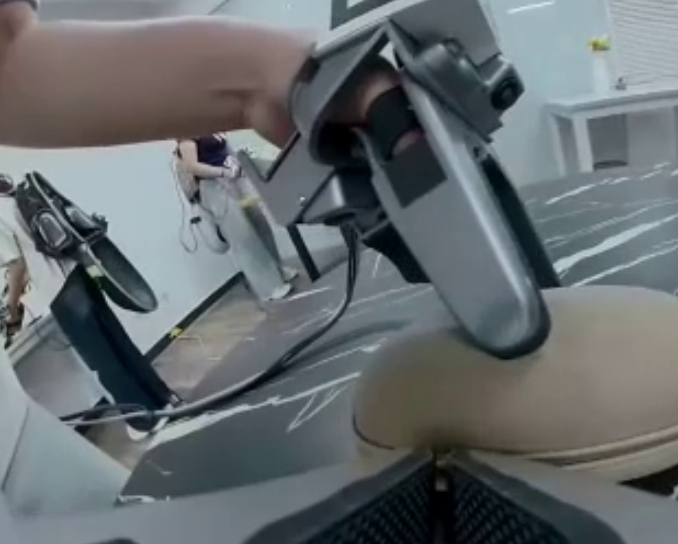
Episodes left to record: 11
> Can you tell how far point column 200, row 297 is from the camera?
Approx. 319 cm
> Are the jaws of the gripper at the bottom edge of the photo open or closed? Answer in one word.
Closed
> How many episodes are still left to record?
11 episodes
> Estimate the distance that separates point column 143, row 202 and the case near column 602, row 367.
Approx. 340 cm
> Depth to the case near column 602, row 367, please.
Approx. 8 cm
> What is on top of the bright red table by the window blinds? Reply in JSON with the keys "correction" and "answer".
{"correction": "The table by the blinds is white, not red.", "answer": "a small yellow and white object"}
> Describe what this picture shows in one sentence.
A hand-held grey gripper device touches a rounded tan object on a dark surface with white marble-like streaks, with other people in the room behind.
